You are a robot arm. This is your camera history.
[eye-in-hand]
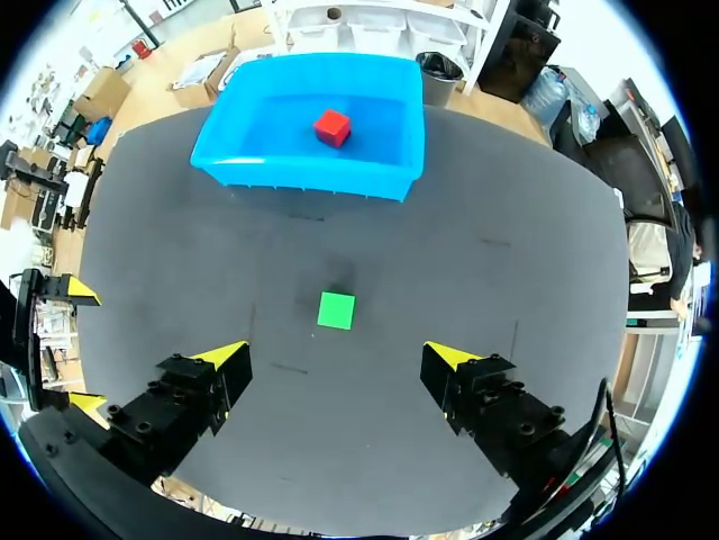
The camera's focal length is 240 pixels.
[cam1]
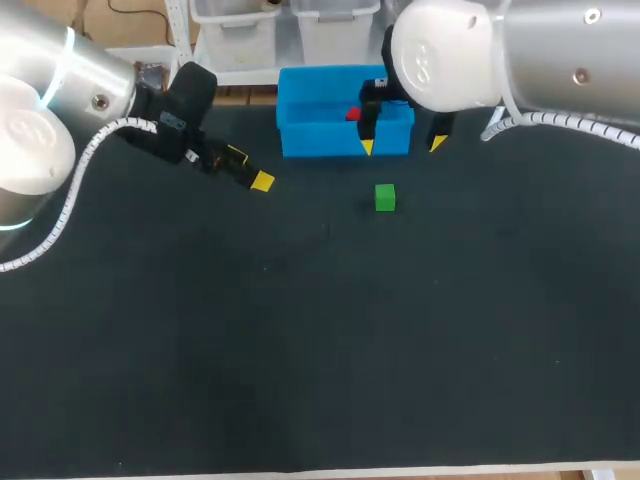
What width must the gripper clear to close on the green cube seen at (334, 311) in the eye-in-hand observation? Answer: The green cube seen at (334, 311) in the eye-in-hand observation: about 0.030 metres.
